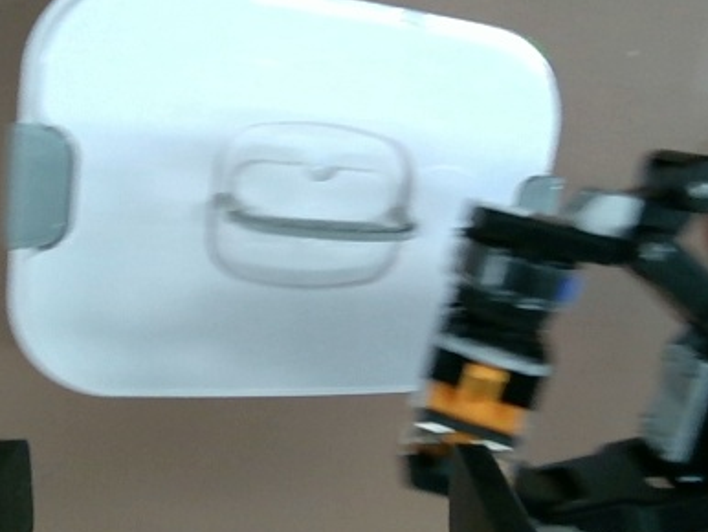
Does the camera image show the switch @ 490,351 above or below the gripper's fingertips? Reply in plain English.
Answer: The switch @ 490,351 appears above the gripper's fingertips in the camera image.
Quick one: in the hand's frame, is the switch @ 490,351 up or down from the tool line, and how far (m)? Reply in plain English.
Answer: The up/down offset of the switch @ 490,351 from the tool axis, in gripper coordinates, is 0.027 metres up.
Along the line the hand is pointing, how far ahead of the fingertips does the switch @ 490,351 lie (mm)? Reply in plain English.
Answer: Projected onto the approach axis, the distance from the fingertips to the switch @ 490,351 comes to 14 millimetres.
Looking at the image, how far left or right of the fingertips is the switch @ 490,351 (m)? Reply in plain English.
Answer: In the left-right direction, the switch @ 490,351 is displaced from the claw by 0.061 metres to the right.
